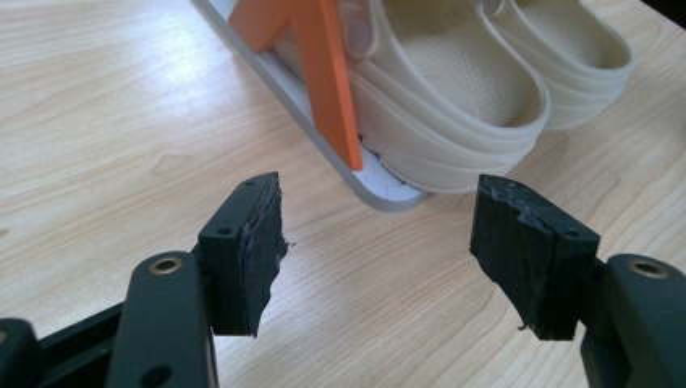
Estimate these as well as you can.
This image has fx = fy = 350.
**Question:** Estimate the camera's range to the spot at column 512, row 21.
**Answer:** 216 millimeters

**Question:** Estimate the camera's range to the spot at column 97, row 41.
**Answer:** 222 millimeters

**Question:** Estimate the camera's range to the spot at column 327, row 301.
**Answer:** 164 millimeters

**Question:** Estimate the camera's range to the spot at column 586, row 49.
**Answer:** 240 millimeters

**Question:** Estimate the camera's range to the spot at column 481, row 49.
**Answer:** 201 millimeters

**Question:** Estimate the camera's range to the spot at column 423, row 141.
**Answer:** 171 millimeters

